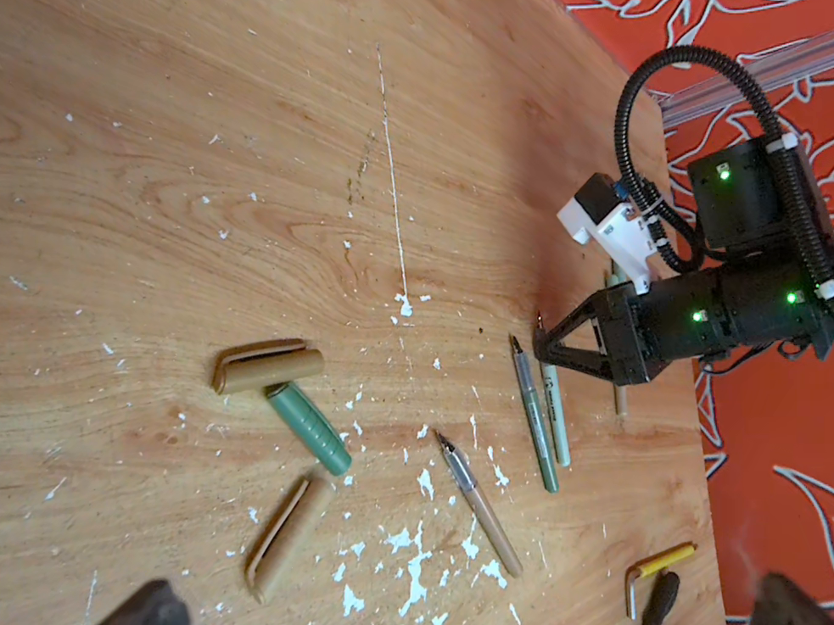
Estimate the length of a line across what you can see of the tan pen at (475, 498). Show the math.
Actual size: about 11.7 cm
Edges: (441, 433), (517, 576)
Size in the image = sqrt((517 - 441)^2 + (576 - 433)^2) = 162 px
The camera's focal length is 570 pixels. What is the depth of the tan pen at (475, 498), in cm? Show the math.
Distance from the camera = focal length * actual size / size in the image = 570 * 11.7 / 162 = 41.2 cm
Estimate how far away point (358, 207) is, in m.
0.37
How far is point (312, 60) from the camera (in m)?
0.36
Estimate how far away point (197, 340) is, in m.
0.27
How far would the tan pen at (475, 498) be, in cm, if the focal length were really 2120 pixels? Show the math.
Distance from the camera = focal length * actual size / size in the image = 2120 * 11.7 / 162 = 153.1 cm
